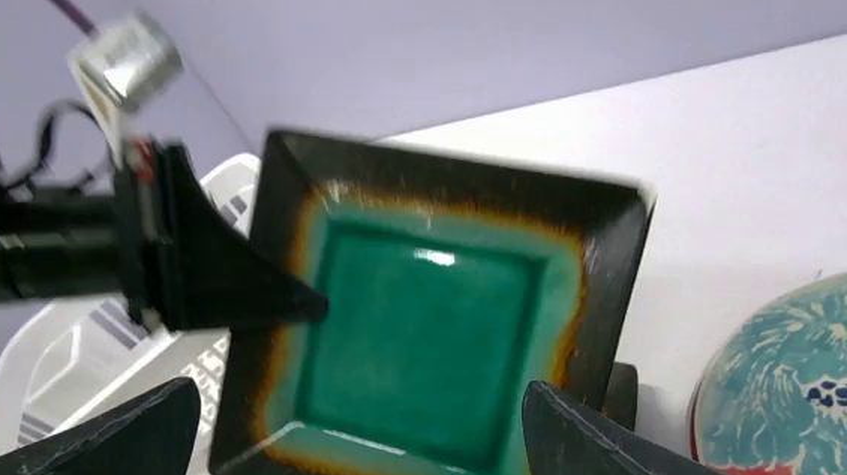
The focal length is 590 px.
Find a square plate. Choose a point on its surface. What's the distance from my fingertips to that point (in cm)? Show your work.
Where the fingertips would meet: at (357, 393), depth ≈ 14.9 cm
Square plate: at (475, 280), depth ≈ 31.8 cm
Forward = object depth - fingertip depth = 31.8 - 14.9 = 16.9 cm
Right of the fingertips ≈ 5.7 cm
Down from the fingertips ≈ -3.9 cm
Distance = √(forward² + right² + down²) = √(16.9² + 5.7² + (-3.9)²) = 18.3 cm
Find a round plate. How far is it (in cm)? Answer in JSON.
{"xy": [768, 411], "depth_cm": 33.0}
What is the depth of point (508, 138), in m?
0.713
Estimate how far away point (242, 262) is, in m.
0.323
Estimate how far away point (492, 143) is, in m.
0.727
